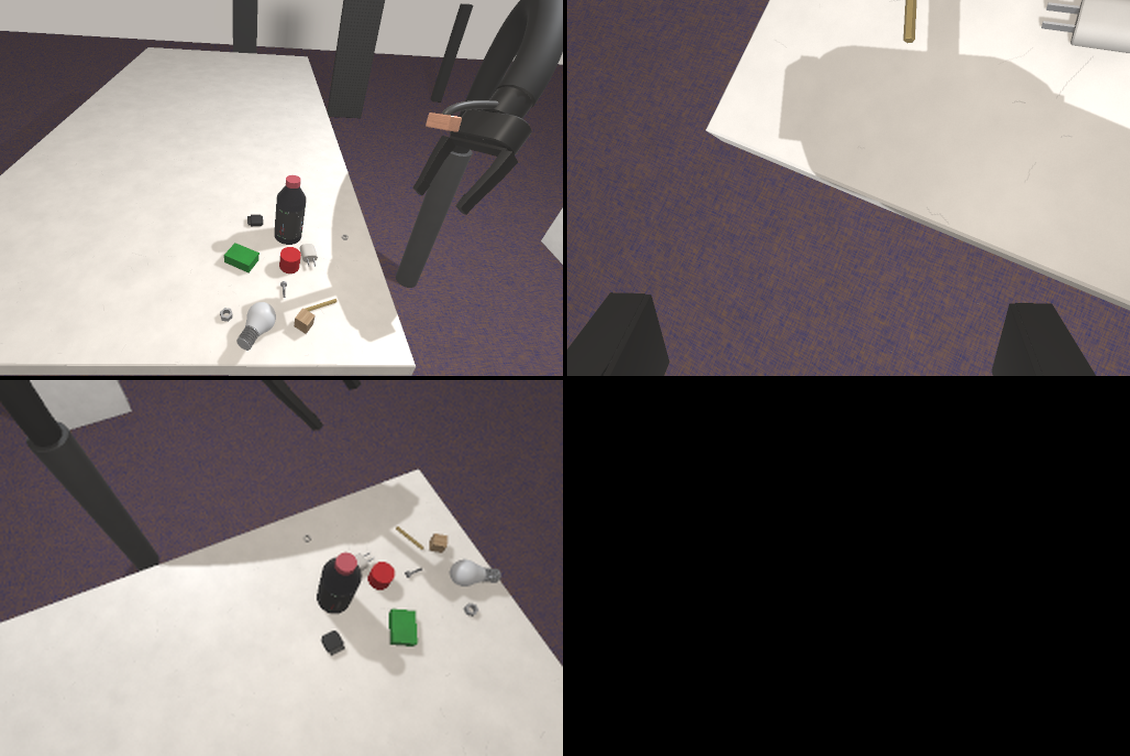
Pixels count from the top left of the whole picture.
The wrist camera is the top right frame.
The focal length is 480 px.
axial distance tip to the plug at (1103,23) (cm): 20.9
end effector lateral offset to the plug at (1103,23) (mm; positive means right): 149
